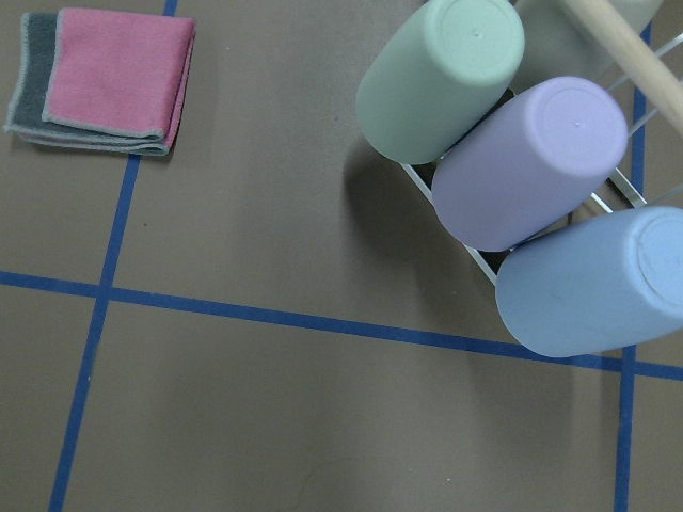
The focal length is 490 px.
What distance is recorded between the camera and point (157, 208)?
390mm

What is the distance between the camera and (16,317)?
1.235 feet

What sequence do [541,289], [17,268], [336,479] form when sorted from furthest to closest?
[17,268] > [336,479] > [541,289]

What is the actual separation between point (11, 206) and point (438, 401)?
0.367m

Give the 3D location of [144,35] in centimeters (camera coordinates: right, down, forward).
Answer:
(-15.9, -17.7, 39.7)

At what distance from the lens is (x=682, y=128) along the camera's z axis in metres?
0.225

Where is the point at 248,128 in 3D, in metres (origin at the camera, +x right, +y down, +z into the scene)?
(-0.076, -0.102, 0.400)

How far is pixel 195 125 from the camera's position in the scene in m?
0.401

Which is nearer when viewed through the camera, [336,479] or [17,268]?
[336,479]

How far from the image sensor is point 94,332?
0.375 meters

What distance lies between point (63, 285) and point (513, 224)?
0.331m

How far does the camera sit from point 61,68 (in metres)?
0.395

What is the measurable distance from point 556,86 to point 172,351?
30.9cm

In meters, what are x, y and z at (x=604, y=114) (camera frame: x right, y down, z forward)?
(0.125, -0.067, 0.234)

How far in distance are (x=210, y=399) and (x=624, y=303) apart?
281 mm

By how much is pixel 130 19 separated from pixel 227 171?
148 millimetres

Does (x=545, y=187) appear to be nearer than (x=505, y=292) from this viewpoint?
Yes

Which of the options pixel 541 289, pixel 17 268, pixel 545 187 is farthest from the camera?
pixel 17 268

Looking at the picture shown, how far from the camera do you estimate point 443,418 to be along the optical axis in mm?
363

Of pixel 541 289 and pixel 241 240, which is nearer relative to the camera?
pixel 541 289

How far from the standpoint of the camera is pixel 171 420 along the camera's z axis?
0.364 metres

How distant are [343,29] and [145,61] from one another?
6.43 inches

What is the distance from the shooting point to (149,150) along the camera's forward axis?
1.293 ft
